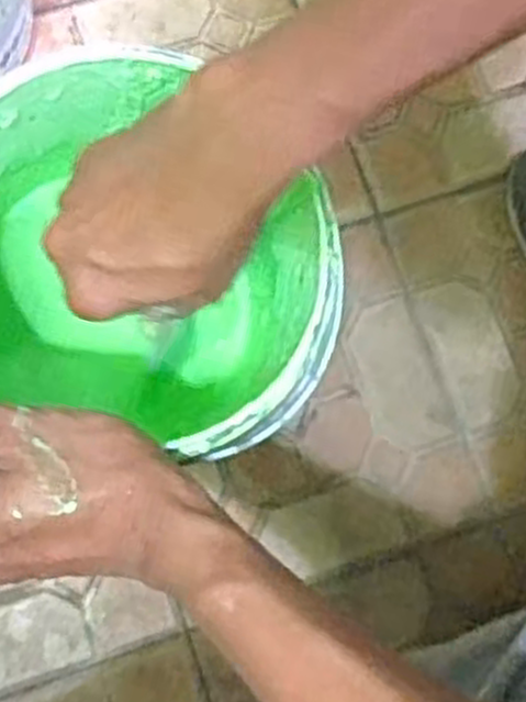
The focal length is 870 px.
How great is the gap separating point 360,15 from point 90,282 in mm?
132

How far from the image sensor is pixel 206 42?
0.560 meters

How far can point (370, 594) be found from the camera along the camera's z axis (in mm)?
551

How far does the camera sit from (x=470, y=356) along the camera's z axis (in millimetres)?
583

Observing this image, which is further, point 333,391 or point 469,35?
point 333,391

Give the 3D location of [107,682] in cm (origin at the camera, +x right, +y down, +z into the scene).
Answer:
(-9.2, 18.9, 52.1)

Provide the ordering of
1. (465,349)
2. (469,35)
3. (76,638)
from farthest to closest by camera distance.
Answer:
(465,349)
(76,638)
(469,35)

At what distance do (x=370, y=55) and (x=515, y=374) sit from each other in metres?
0.354

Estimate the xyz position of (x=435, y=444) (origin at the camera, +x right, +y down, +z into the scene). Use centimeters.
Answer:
(10.3, 5.5, 57.4)

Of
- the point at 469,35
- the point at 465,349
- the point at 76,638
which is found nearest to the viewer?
the point at 469,35

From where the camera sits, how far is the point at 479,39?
0.272 meters

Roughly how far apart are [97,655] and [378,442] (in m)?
0.210

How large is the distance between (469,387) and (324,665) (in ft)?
1.093

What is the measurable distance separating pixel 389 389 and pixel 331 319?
197mm

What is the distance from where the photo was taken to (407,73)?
27.4 cm

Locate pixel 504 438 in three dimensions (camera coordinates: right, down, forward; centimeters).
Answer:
(14.6, 5.1, 58.5)

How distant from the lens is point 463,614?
21.89 inches

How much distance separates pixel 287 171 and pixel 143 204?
5.2cm

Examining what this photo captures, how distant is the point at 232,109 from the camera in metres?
0.284

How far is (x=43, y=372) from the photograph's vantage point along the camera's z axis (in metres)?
0.487

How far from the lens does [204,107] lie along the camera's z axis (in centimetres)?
28.7

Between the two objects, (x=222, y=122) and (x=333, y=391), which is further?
(x=333, y=391)
